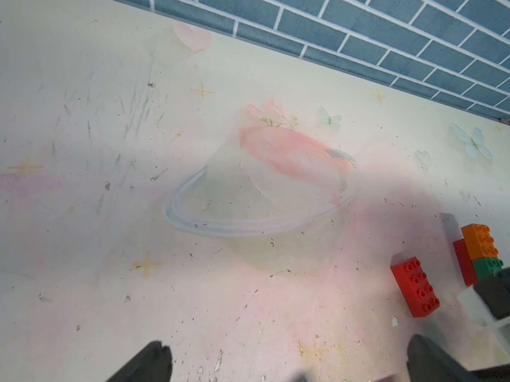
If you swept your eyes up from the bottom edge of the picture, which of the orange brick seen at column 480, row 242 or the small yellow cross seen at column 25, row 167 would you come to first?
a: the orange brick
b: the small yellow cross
a
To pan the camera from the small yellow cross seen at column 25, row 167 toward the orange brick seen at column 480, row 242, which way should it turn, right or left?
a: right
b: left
a
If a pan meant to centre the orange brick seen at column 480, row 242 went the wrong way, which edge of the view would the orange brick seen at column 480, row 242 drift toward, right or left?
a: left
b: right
b
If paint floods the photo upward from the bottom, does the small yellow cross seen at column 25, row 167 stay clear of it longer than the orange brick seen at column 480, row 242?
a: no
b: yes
b
